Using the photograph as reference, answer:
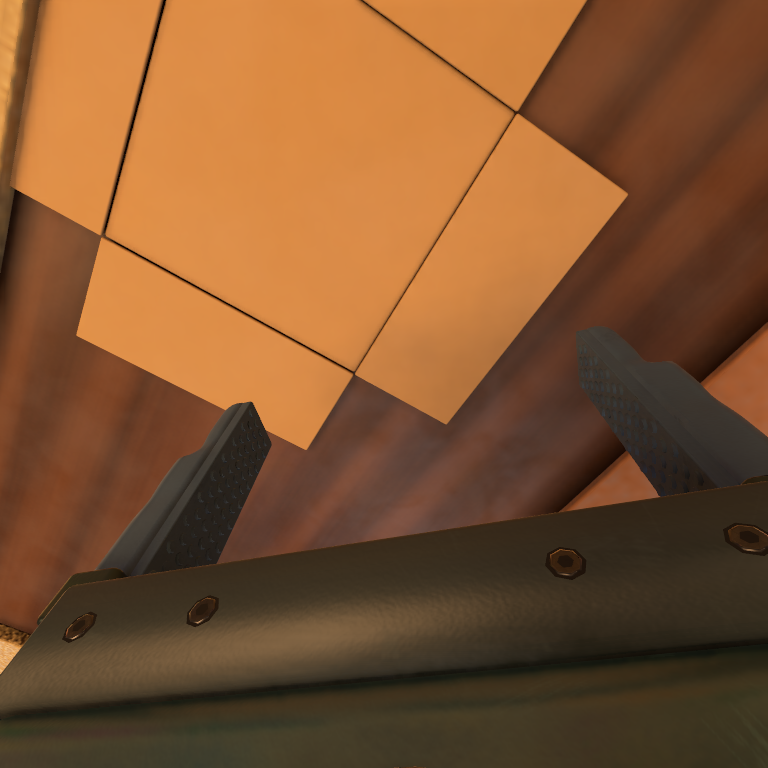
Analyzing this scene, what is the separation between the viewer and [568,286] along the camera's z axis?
0.21m

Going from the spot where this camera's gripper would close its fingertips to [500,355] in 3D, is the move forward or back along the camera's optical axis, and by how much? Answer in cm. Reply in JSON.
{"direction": "forward", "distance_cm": 7.5}

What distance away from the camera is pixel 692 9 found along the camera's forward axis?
16.4 centimetres

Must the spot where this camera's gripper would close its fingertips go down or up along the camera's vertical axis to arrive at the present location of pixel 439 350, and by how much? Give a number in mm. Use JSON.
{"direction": "up", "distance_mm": 20}

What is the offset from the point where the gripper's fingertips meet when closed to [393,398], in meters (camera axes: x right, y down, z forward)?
(-0.004, 0.005, 0.096)

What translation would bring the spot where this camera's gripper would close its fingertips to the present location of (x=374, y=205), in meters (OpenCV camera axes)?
(-0.013, -0.084, 0.047)

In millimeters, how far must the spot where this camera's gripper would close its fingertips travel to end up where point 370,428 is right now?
110

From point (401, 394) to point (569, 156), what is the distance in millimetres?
135

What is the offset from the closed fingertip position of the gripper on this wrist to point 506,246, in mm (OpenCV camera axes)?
(47, -66, 50)

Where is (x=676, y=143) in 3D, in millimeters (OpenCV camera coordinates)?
(123, -101, 184)

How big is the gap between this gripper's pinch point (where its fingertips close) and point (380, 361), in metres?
0.08

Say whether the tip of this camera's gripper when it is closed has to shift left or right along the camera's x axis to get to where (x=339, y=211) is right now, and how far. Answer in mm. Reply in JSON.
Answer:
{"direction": "left", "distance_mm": 30}

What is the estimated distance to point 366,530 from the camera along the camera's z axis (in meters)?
0.30

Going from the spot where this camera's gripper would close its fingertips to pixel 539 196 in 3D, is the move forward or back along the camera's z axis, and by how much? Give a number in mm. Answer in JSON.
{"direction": "forward", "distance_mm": 39}

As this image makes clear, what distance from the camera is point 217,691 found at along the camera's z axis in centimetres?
5.3

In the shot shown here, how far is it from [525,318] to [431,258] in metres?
0.06

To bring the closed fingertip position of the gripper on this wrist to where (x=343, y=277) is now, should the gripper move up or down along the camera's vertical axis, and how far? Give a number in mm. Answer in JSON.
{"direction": "up", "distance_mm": 55}

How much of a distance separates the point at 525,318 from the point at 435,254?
5.5 centimetres

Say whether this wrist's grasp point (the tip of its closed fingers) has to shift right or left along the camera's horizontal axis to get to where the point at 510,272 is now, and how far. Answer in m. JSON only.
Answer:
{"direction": "right", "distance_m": 0.051}

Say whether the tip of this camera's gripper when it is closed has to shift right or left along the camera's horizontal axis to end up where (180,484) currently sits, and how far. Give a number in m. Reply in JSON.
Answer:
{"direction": "left", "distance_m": 0.064}
